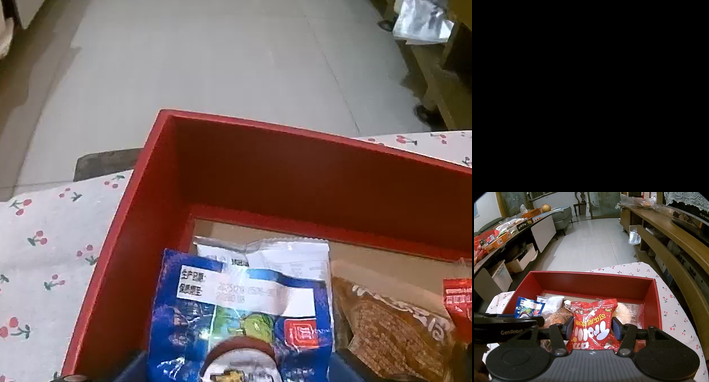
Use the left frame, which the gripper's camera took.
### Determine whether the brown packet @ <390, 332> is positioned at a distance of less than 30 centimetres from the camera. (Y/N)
Y.

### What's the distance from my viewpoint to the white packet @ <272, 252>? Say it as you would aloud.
Twenty-one centimetres.

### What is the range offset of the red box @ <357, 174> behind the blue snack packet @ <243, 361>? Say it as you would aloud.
Eight centimetres.

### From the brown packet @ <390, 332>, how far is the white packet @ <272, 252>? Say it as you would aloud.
Seven centimetres.

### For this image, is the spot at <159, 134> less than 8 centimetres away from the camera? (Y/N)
N.

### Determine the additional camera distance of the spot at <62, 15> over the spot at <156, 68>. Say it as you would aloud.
Nineteen centimetres.

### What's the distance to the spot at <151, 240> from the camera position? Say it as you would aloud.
Nineteen centimetres.

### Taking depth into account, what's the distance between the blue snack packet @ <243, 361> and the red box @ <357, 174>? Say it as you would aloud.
Twelve centimetres.

